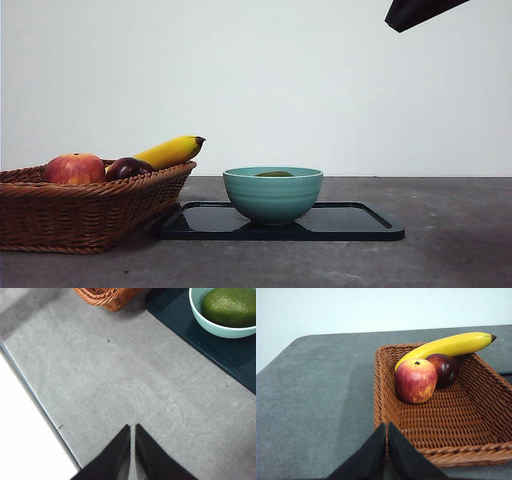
(1) I need to know if the teal bowl seen at (202, 303) is closer than 700 mm to the camera.
Solution: yes
(2) How far from the teal bowl seen at (202, 303) is the surface at (226, 345)?
Solution: Straight line: 69 mm.
(3) Estimate the camera's range to the surface at (244, 352).
Solution: The depth is 290 mm.
(4) Give me the depth of the surface at (58, 450).
Solution: Looks like 311 mm.
